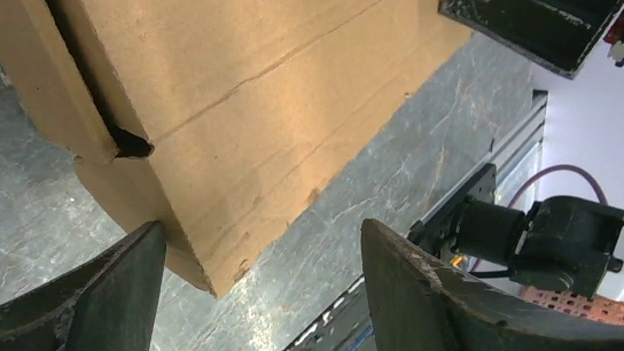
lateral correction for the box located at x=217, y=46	left
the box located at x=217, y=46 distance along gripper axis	4 cm
